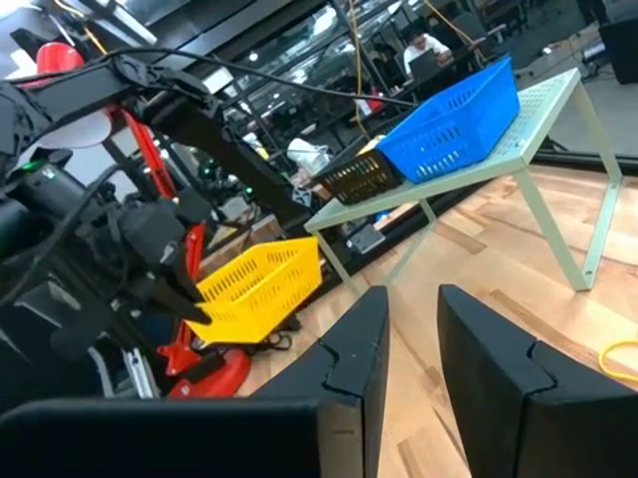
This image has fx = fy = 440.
| the yellow bin seen at [262, 284] lateral offset from jaws | left 13.1cm |
| delta to the blue bin seen at [444, 138] (gripper frame) | right 4.7cm, up 0.0cm and forward 31.8cm |
| remaining gripper advance to the yellow bin seen at [262, 284] | 29.5cm |
